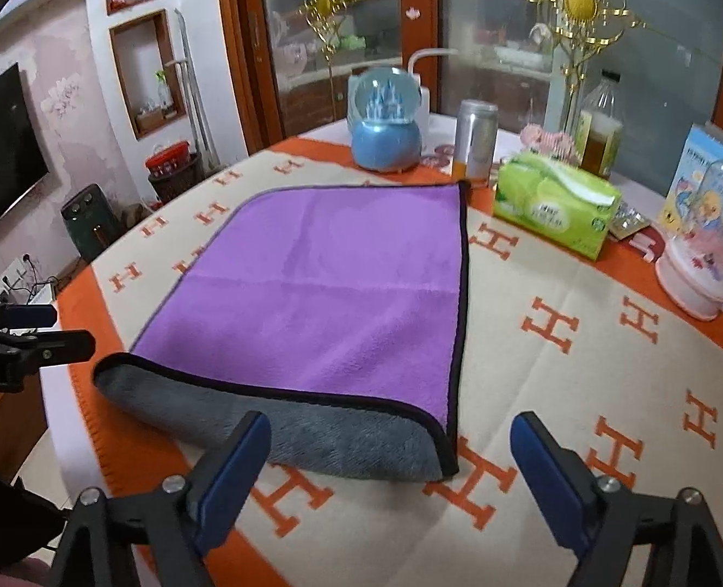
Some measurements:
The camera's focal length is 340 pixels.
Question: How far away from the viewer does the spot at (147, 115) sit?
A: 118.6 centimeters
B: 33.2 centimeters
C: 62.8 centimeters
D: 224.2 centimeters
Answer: A

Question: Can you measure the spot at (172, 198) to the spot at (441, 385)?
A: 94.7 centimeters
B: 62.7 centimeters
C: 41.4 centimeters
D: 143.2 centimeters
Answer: D

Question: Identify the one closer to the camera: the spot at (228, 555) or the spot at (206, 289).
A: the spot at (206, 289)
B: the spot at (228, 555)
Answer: B

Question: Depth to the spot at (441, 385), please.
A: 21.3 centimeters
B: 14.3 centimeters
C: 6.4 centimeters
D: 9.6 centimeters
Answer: A

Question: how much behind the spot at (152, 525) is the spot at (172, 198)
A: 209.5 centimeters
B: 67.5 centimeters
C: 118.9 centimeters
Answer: C

